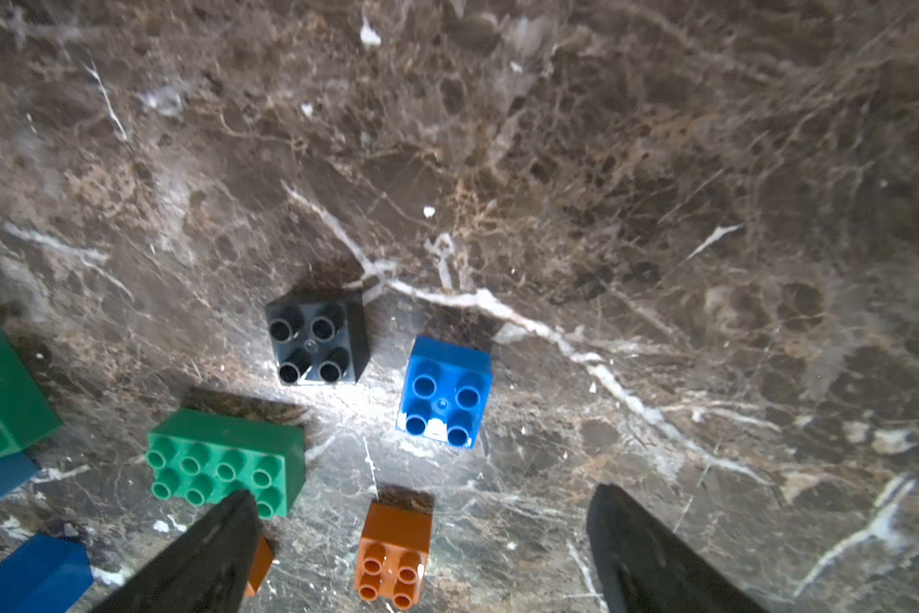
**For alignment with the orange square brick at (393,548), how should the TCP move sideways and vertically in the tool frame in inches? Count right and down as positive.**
(-0.6, 2.9)

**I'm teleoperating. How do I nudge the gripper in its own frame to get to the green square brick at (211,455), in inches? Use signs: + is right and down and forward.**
(-3.8, 1.4, 1.8)

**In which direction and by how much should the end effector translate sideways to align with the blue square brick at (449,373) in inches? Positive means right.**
0.3

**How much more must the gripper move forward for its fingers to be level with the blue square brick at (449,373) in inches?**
1.7

